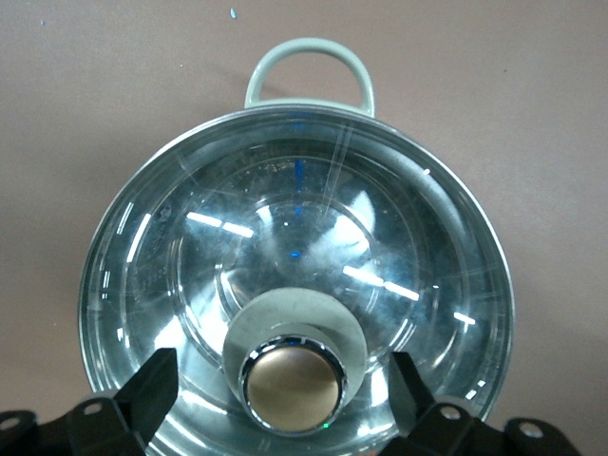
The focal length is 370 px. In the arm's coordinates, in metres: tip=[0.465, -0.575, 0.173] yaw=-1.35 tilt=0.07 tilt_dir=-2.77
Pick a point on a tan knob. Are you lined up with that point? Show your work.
Tan knob: at (292, 387)
Where the gripper would land: (283, 371)
Offset right in the image ~ 0.004 m
Offset up in the image ~ 0.003 m
Image right, in the arm's axes = (cos(yaw), sin(yaw)) = (cos(-1.35), sin(-1.35)) = (0.219, -0.976)
Image up, in the arm's axes = (-sin(yaw), cos(yaw)) = (0.976, 0.219)
Move = offset right * image right + offset up * image up = 0.004 * (0.219, -0.976) + 0.003 * (0.976, 0.219) = (0.004, -0.003) m
Goal = tip + move = (0.465, -0.575) + (0.004, -0.003) = (0.469, -0.578) m
Length of the move = sqrt(0.004**2 + (-0.003)**2) = 0.005 m
Lined up (within 0.02 m)? 0.005 < 0.02, so yes
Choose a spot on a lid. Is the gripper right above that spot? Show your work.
Lid: at (290, 197)
Where the gripper would land: (283, 371)
Offset right in the image ~ 0.000 m
Offset up in the image ~ 0.070 m
Image right, in the arm's axes = (cos(yaw), sin(yaw)) = (cos(-1.35), sin(-1.35)) = (0.219, -0.976)
Image up, in the arm's axes = (-sin(yaw), cos(yaw)) = (0.976, 0.219)
Move = offset right * image right + offset up * image up = 0.000 * (0.219, -0.976) + 0.070 * (0.976, 0.219) = (0.068, 0.015) m
Goal = tip + move = (0.465, -0.575) + (0.068, 0.015) = (0.533, -0.560) m
Length of the move = sqrt(0.068**2 + 0.015**2) = 0.070 m
Lined up (within 0.02 m)? 0.070 >= 0.02, so no
